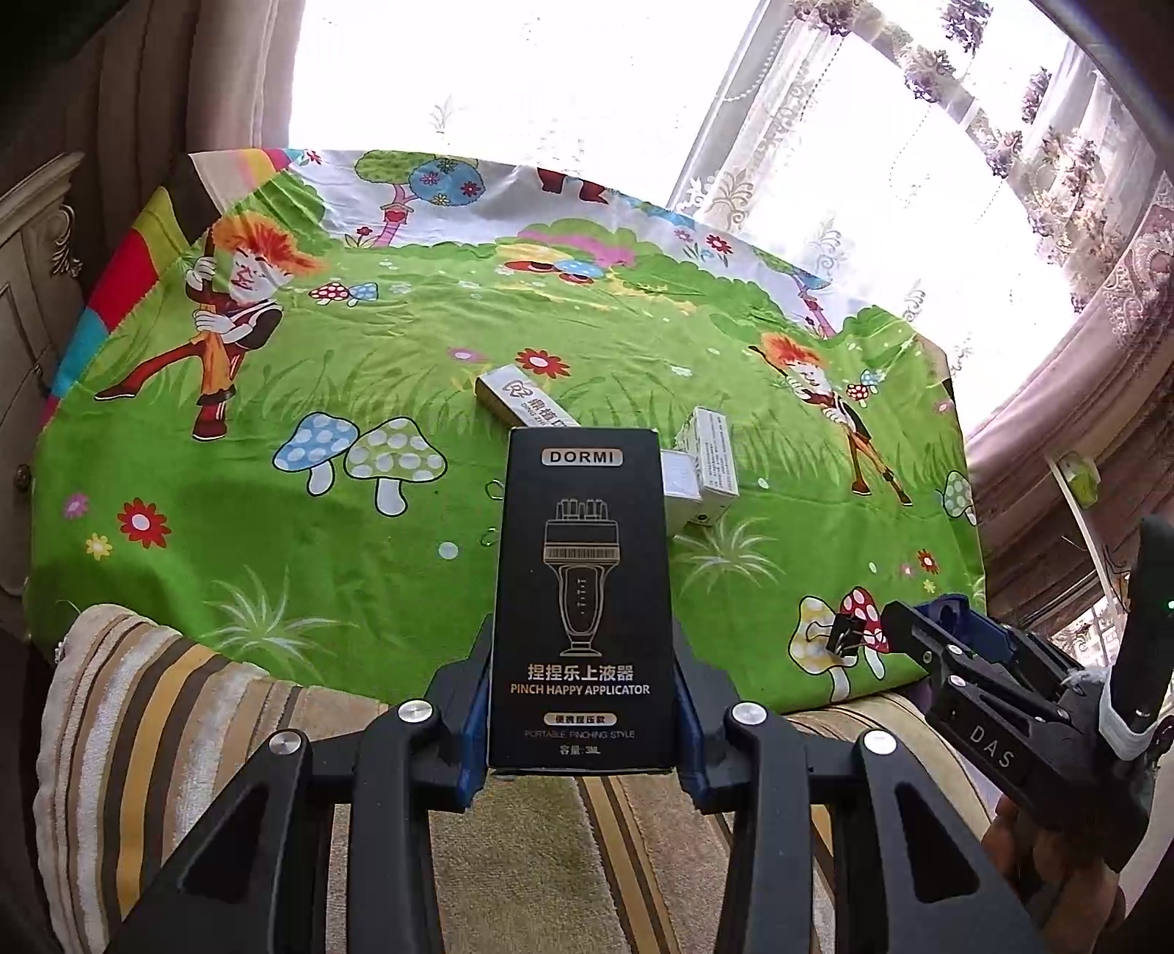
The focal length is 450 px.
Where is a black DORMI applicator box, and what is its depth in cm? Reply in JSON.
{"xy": [580, 684], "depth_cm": 8.8}
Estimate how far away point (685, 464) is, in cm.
24.7
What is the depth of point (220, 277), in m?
0.254
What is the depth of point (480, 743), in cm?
7.7
